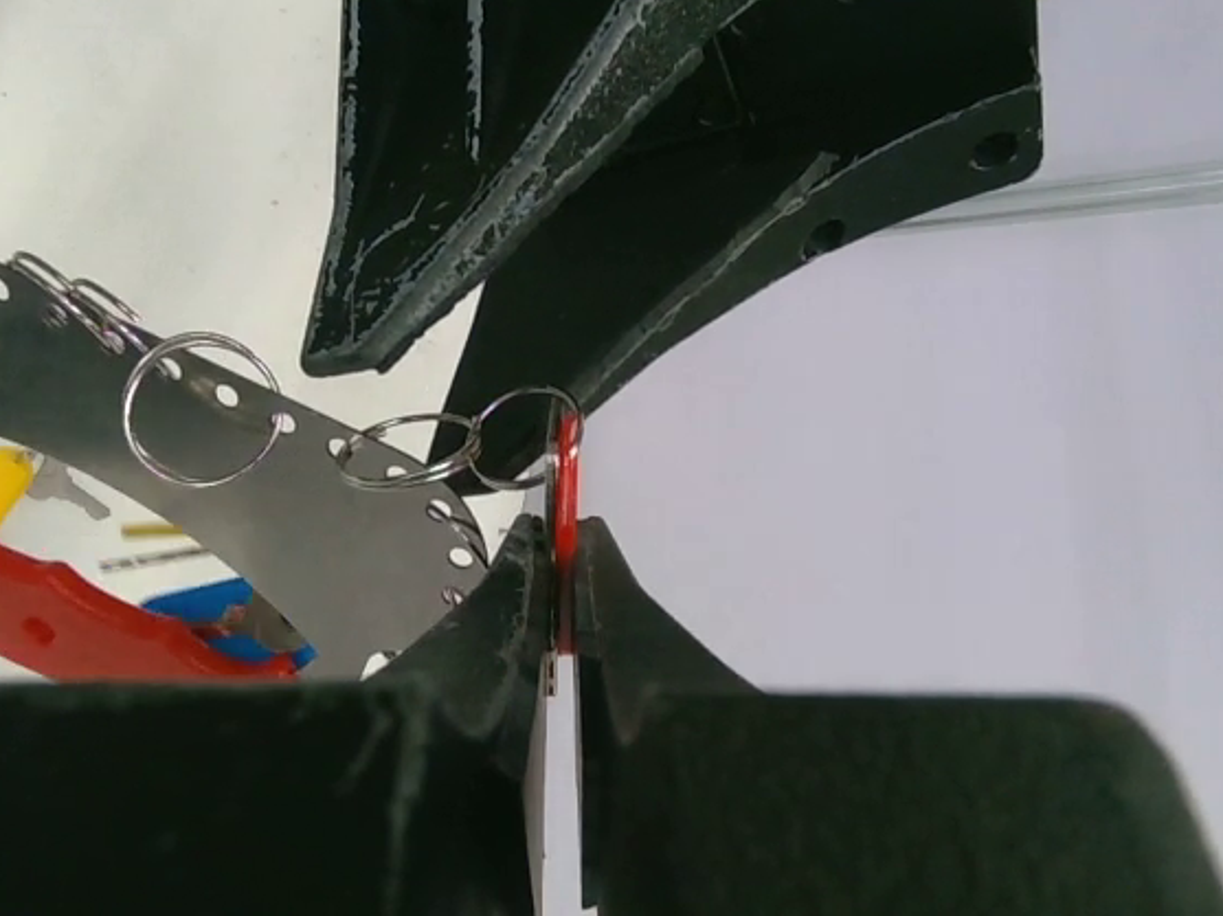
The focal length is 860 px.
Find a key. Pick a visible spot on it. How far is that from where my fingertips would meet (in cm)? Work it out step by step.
Where the fingertips would meet: at (563, 536), depth ≈ 14.9 cm
Key: at (53, 482), depth ≈ 40.1 cm
Ahead = object depth − fingertip depth = 40.1 − 14.9 = 25.2 cm
Right of the fingertips ≈ -24.4 cm
Down from the fingertips ≈ 0.5 cm
Straight-line distance = √(ahead² + right² + down²) = √(25.2² + (-24.4)² + 0.5²) = 35.1 cm
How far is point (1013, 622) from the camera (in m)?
0.699
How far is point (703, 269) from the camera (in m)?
0.145
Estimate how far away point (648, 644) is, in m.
0.090
